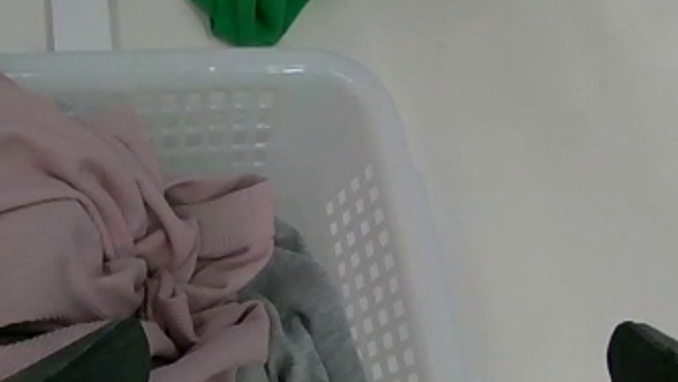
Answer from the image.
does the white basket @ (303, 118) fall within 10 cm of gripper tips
No.
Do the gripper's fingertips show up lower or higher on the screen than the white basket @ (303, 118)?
Lower.
